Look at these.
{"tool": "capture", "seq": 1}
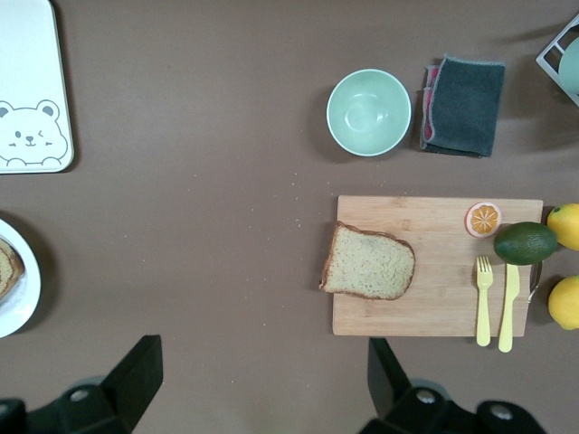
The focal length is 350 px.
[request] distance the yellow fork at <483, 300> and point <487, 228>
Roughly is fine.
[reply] About 12 centimetres.
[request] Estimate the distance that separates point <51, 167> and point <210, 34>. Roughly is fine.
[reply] About 33 centimetres.
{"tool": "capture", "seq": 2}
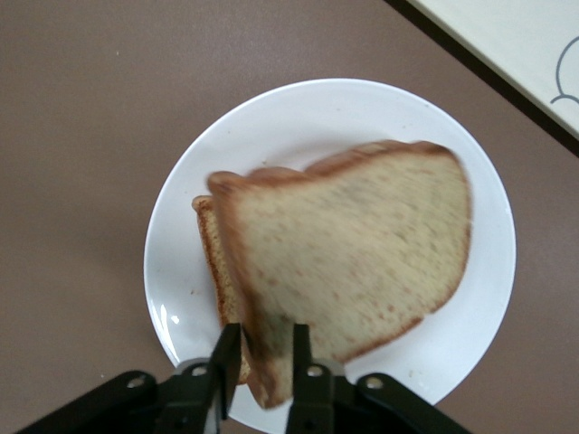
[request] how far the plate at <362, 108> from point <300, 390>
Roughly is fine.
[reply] About 15 centimetres.
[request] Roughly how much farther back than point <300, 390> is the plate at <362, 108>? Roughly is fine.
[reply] About 10 centimetres.
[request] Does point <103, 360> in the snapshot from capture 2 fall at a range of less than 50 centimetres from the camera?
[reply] Yes.
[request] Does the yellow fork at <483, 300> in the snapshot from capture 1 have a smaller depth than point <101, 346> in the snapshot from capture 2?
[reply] No.
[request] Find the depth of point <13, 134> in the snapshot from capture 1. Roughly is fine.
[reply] About 55 centimetres.
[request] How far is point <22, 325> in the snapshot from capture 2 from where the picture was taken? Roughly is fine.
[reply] About 23 centimetres.
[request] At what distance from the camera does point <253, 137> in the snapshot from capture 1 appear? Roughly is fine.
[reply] About 56 centimetres.
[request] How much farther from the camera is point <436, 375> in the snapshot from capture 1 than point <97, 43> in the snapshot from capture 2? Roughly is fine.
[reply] 42 centimetres.
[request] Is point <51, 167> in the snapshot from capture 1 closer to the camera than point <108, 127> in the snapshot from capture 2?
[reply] No.
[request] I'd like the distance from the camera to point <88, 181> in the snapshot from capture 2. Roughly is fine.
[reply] About 22 centimetres.
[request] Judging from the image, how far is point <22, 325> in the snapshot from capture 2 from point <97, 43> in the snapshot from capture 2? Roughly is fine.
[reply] About 19 centimetres.
